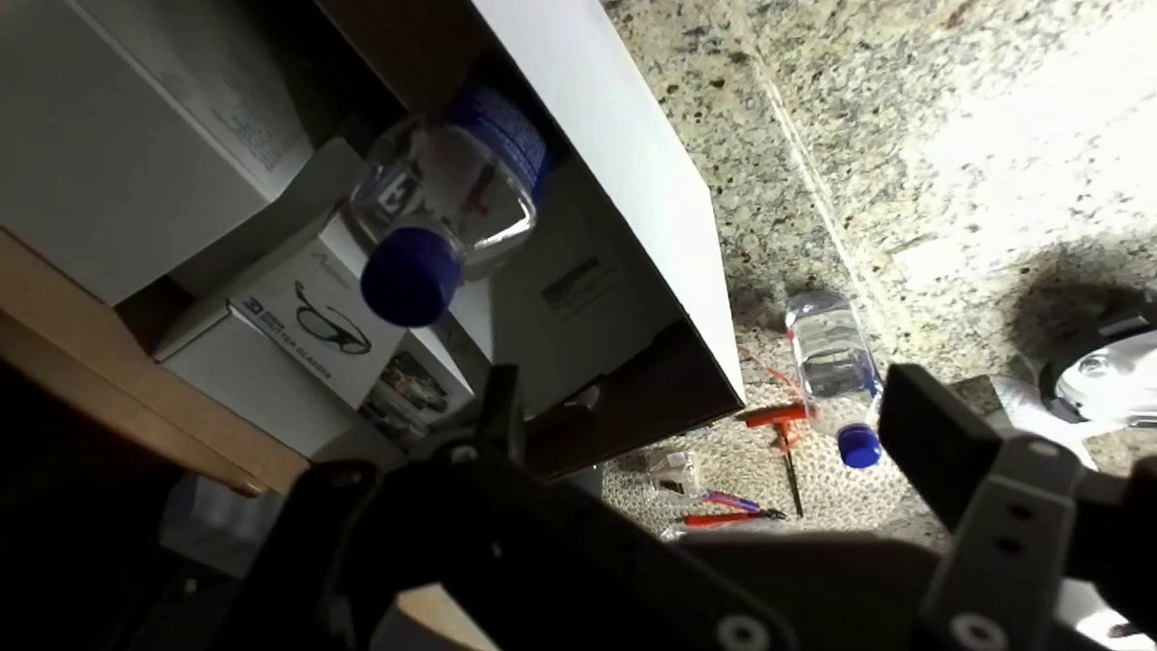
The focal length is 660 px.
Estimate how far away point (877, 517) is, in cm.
86.3
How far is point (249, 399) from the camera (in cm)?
43.6
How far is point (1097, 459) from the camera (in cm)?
88.0
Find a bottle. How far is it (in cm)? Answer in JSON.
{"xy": [841, 382], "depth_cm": 57.2}
